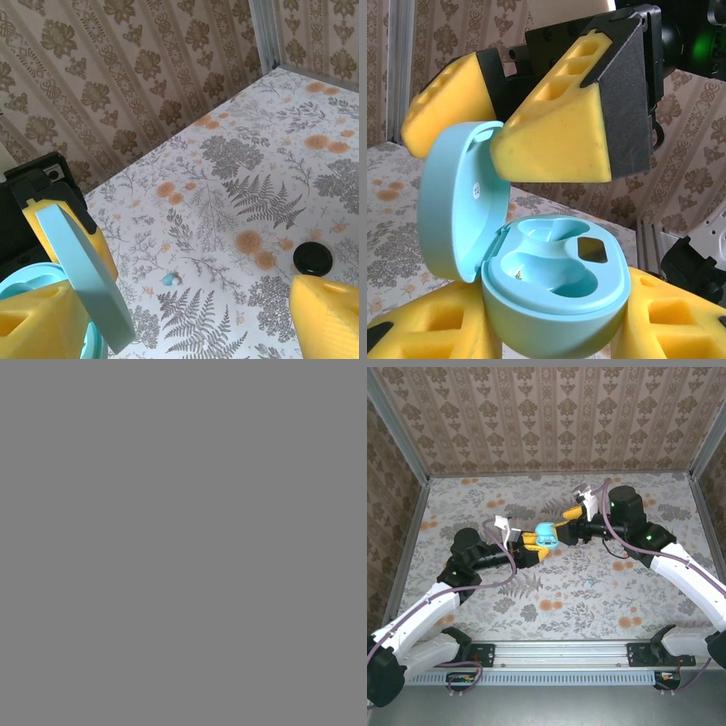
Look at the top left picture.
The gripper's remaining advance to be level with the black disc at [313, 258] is 23.2 centimeters.
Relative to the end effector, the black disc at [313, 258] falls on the right.
